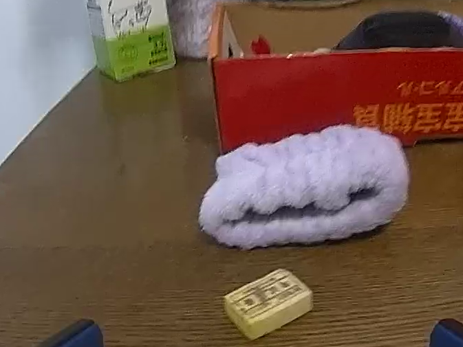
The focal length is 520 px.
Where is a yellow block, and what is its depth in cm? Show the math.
Location: (268, 304)
Opposite edges: (231, 322), (305, 284)
Size in the image = √((305 − 231)² + (322 − 284)²) = 83 px
Real size ≈ 3.5 cm
Distance from the camera = focal length × real size ÷ size in the image = 520 × 3.5 ÷ 83 = 21.9 cm
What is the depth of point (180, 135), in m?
0.39
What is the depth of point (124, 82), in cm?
51.6
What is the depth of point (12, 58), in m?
0.68
